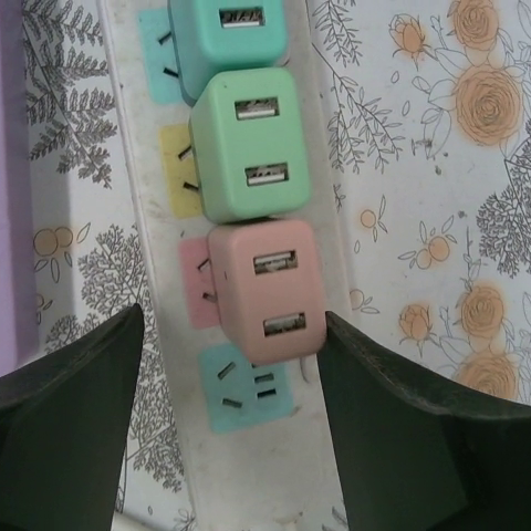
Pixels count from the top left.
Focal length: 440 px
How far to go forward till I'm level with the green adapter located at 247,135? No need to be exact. 2 centimeters
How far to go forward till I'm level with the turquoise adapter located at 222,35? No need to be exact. 4 centimeters
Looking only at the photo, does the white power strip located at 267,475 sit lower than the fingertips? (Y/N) Y
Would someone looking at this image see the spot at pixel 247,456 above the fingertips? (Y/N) N
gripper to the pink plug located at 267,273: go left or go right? Right
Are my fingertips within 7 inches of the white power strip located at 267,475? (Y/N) Y
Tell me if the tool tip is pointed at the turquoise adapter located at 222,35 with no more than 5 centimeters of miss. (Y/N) N
